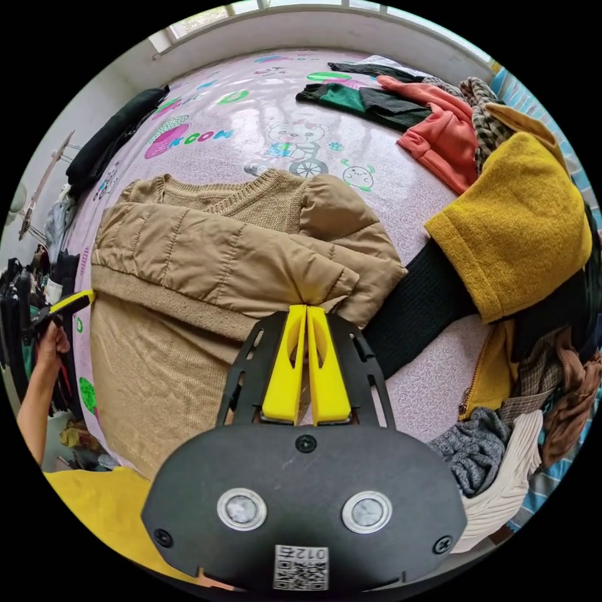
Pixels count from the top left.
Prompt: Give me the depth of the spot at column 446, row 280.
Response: 8.7 inches

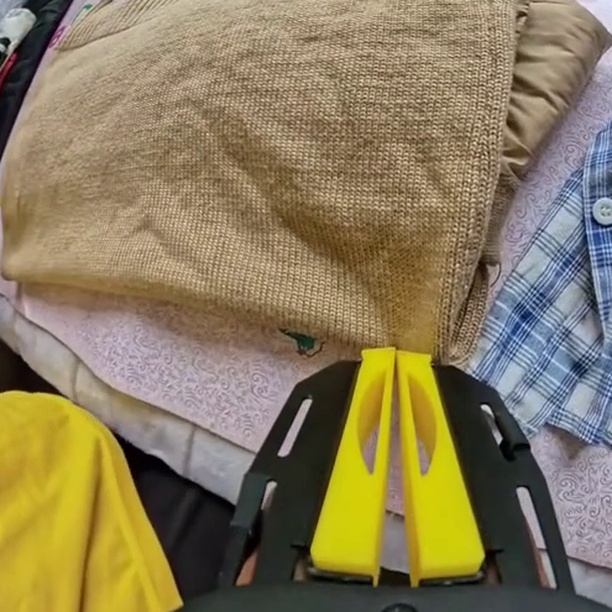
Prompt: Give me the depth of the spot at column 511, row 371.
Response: 7.5 inches

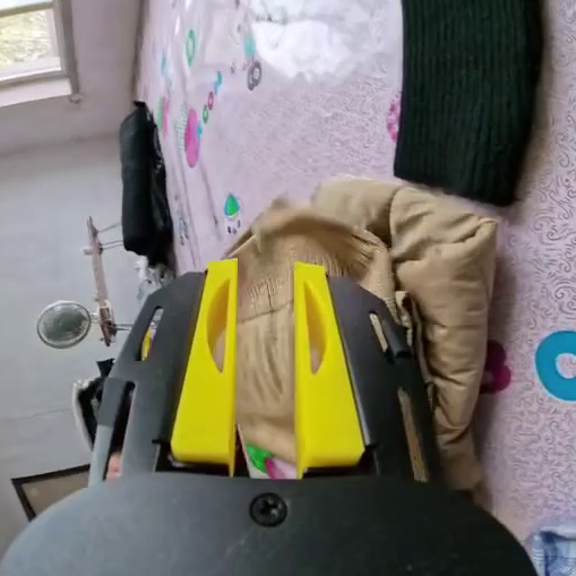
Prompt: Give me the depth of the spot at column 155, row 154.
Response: 52.8 inches

